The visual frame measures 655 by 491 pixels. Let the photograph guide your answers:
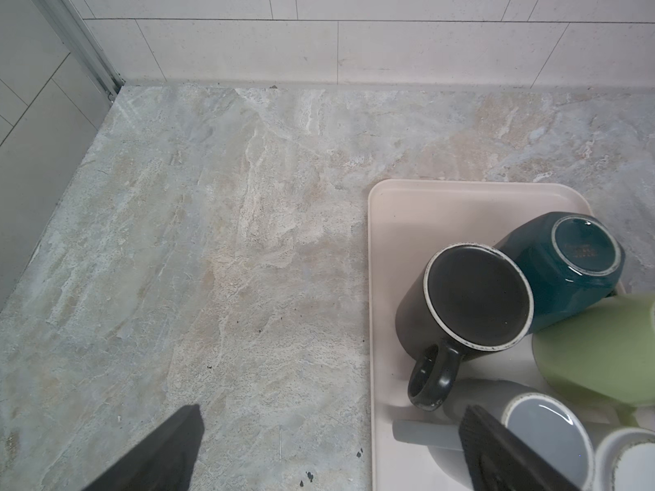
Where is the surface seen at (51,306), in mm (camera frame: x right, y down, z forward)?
(-304, 63, 305)

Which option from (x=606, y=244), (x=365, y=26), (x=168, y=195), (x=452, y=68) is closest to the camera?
(x=606, y=244)

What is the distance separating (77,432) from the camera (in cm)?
25.0

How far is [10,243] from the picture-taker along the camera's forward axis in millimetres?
357

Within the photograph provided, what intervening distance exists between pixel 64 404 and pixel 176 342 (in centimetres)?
11.0

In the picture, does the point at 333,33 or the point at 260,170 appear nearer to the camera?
the point at 260,170

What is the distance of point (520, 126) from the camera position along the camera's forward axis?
0.405 metres

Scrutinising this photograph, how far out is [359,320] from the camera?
0.286 meters

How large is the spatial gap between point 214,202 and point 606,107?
0.589 meters

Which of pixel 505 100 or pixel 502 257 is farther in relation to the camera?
pixel 505 100

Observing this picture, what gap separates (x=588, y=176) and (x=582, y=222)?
0.238 meters

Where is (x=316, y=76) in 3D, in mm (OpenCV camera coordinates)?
(-19, -267, 478)

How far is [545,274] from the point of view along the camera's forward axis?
0.643ft

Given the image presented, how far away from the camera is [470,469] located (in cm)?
8.2

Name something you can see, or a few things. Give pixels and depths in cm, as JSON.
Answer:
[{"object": "green mug", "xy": [614, 353], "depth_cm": 19.3}]

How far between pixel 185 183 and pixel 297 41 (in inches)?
10.72

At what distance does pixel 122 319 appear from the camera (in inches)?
11.66

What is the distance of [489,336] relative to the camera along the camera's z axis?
0.597 feet
